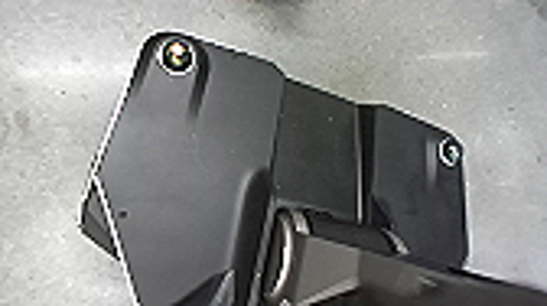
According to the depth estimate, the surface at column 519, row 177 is 112.8 cm from the camera.
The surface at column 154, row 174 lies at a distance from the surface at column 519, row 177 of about 132.4 cm.
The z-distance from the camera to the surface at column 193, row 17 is 77.9 cm.
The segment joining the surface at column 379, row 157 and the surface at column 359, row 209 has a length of 10.1 cm.
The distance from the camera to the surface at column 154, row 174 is 38.7 cm.
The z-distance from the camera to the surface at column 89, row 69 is 67.5 cm.
